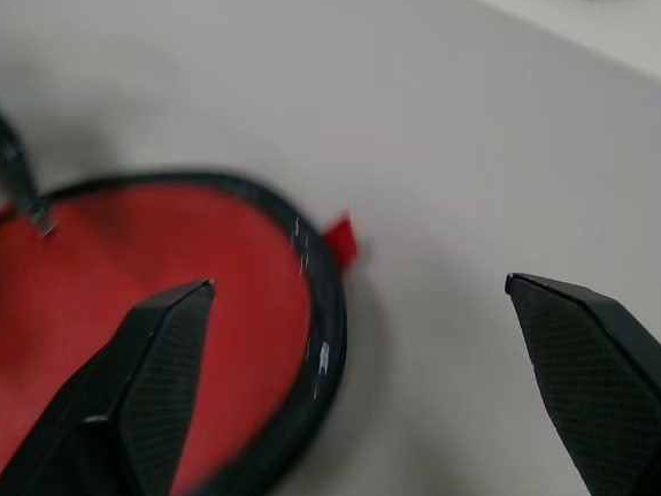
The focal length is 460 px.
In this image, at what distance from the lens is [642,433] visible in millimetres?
63

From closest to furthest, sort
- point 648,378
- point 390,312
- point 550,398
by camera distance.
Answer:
point 648,378, point 550,398, point 390,312

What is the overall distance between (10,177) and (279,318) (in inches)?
4.43

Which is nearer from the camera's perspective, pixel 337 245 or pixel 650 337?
pixel 650 337

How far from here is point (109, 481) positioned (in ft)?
0.197

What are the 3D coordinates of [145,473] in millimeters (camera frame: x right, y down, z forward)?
(-26, 32, 63)

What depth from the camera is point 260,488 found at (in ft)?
0.451

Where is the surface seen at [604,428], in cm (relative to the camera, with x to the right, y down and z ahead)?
(4.3, 2.8, 7.2)

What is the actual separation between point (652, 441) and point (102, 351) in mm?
79

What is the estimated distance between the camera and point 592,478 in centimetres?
7.5

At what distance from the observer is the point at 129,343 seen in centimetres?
6.8

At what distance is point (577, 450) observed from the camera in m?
0.079

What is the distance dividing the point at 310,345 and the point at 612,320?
11.0 cm

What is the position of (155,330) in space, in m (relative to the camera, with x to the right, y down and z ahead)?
(-0.027, 0.013, 0.069)

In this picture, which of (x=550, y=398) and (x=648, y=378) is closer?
(x=648, y=378)

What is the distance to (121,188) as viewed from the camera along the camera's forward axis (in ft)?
0.729

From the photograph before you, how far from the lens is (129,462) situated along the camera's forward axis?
0.060m

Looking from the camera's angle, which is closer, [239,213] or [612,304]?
[612,304]

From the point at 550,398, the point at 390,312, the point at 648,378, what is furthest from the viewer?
the point at 390,312

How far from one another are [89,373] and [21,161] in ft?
0.455

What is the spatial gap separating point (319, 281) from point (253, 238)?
0.121ft

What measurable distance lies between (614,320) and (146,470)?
76mm

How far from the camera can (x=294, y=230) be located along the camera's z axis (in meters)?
0.205
